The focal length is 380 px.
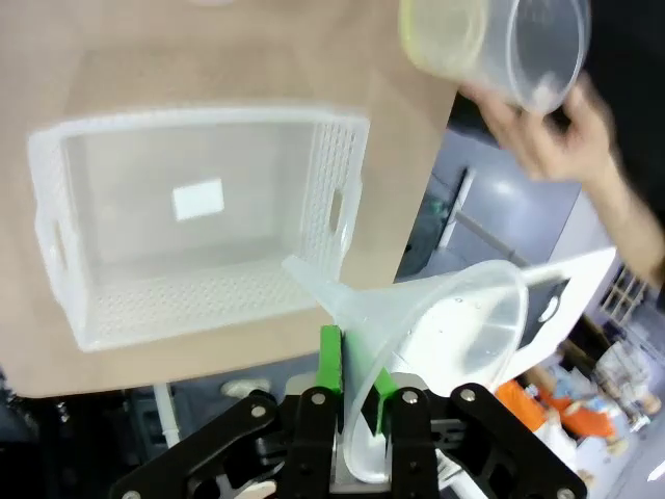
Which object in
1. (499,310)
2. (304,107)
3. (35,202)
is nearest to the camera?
(499,310)

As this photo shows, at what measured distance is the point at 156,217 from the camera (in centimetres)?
35.7

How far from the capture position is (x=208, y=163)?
13.96 inches

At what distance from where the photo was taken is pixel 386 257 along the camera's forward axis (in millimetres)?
567

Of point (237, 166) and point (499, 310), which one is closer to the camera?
point (499, 310)

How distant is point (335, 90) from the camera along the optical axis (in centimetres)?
37.6

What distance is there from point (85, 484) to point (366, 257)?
4.363 ft

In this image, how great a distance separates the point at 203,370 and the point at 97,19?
1.521 ft

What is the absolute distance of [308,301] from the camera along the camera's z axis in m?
0.44

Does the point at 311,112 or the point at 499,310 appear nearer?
the point at 499,310

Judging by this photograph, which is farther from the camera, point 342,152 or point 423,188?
point 423,188

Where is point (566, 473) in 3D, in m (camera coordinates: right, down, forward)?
(0.056, 0.052, 0.067)

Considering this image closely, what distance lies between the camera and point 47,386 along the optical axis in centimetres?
37.8

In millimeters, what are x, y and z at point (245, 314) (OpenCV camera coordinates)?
(-94, 64, 394)

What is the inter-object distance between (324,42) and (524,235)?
106.60 inches

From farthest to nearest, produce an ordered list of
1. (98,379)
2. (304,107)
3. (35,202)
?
(98,379)
(304,107)
(35,202)

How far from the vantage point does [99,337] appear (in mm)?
317

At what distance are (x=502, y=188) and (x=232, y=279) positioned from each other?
2170 millimetres

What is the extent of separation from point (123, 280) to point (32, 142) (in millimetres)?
207

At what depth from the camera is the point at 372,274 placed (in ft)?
1.88

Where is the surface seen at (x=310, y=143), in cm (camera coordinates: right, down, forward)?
(-2.6, -12.2, 39.9)

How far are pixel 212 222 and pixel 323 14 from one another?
0.25m

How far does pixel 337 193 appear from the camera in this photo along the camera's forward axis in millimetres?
401
